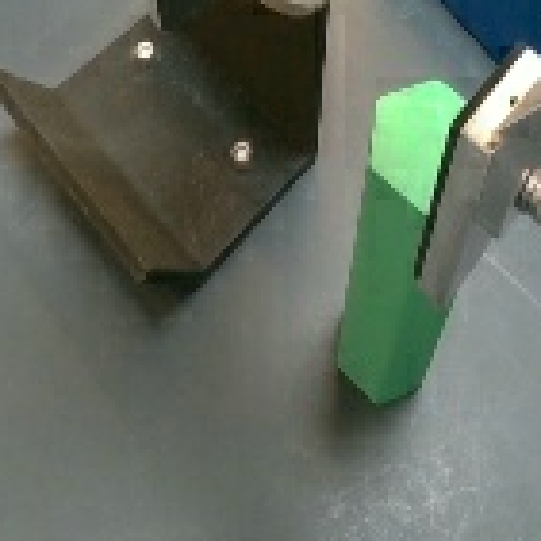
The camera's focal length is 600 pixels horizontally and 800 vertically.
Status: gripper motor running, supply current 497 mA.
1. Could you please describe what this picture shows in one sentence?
A green block with angled sides stands on a grey surface beside a metal gripper jaw, with a dark angled bracket held by shiny screws nearby.
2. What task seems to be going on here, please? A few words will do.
Gripping or placing a green block.
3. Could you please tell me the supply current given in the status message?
The supply current is 497 mA.
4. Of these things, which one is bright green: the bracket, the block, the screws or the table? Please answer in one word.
Block
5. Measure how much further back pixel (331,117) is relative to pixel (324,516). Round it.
8 centimeters.
